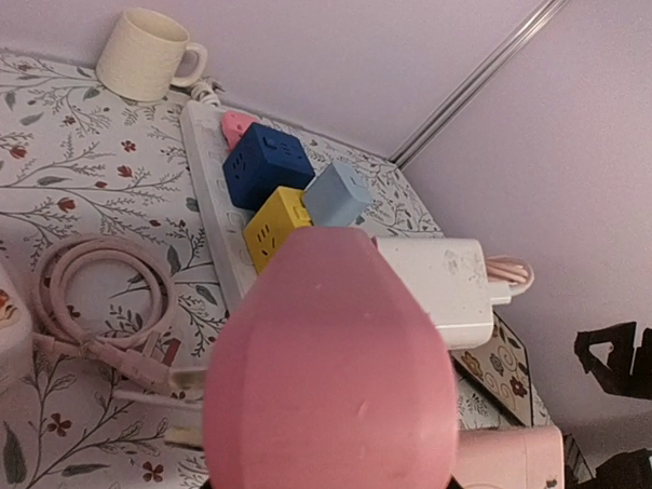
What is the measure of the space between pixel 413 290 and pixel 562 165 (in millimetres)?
676

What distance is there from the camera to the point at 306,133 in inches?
24.20

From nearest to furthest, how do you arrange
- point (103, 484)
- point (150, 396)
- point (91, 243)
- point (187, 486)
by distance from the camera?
point (103, 484)
point (187, 486)
point (150, 396)
point (91, 243)

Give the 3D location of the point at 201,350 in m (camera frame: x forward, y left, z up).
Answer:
(0.254, 0.092, -0.078)

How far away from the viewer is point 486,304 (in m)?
0.121

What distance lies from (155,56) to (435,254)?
1.236 feet

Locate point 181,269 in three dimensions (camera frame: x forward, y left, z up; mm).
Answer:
(287, 119, -21)

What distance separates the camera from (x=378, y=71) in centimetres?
62.2

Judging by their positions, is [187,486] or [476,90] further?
[476,90]

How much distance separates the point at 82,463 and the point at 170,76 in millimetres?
404

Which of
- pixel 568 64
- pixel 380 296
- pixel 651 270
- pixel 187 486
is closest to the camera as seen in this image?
pixel 380 296

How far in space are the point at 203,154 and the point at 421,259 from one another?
29.0 centimetres

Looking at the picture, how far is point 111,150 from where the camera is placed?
0.310m

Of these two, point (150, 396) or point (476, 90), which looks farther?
point (476, 90)

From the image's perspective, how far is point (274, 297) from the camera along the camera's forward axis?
0.062 metres

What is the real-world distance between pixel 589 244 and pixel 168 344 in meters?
0.694

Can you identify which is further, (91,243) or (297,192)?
(297,192)

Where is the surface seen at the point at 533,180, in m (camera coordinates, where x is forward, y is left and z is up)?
(0.653, -0.418, 0.127)

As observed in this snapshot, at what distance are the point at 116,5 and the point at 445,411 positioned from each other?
1.667 ft

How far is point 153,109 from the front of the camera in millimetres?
390

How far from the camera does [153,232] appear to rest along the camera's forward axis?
290mm

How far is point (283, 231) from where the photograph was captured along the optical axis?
0.276 meters

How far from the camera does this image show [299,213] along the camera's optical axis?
27.7 centimetres
